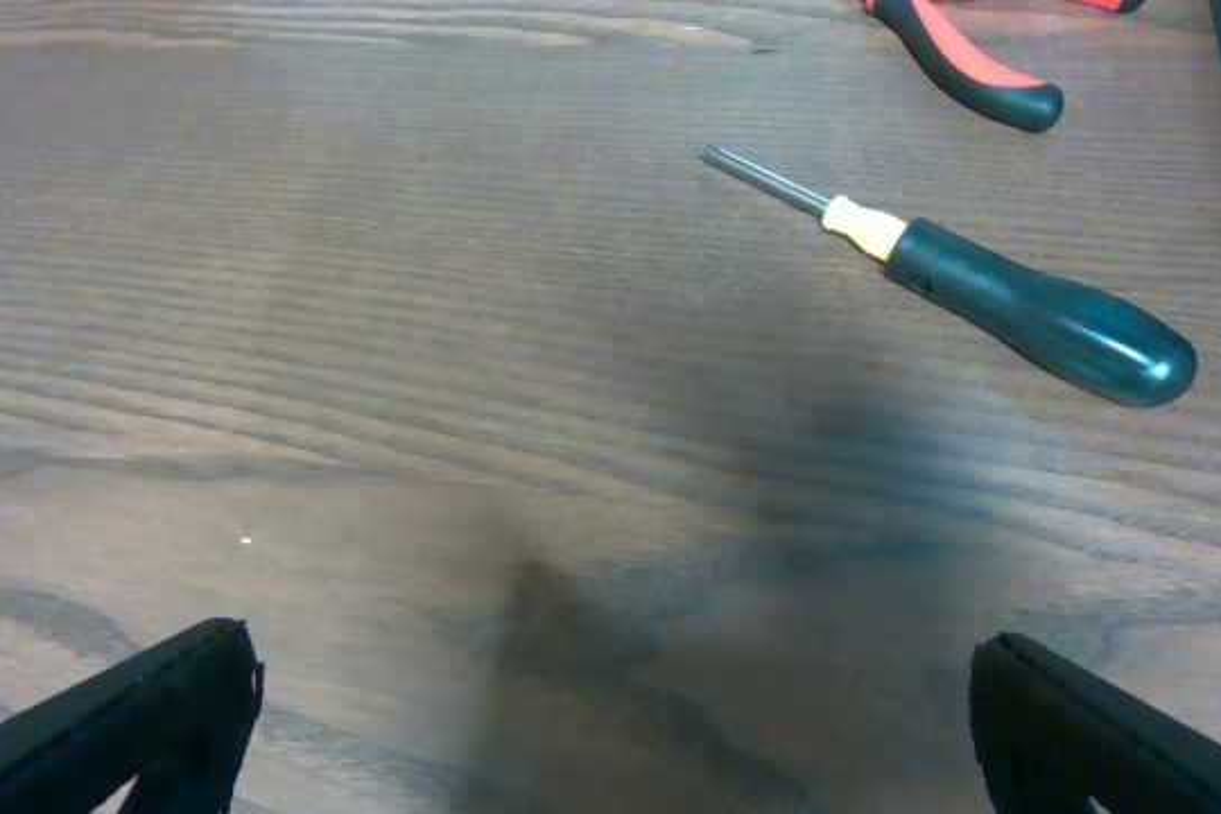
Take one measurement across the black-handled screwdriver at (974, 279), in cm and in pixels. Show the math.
Real size ≈ 15.1 cm
Opposite edges: (707, 146), (1189, 387)
Size in the image = √((1189 − 707)² + (387 − 146)²) = 539 px
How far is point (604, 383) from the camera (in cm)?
20.8
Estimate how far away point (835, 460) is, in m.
0.19
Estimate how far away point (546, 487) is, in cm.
19.6
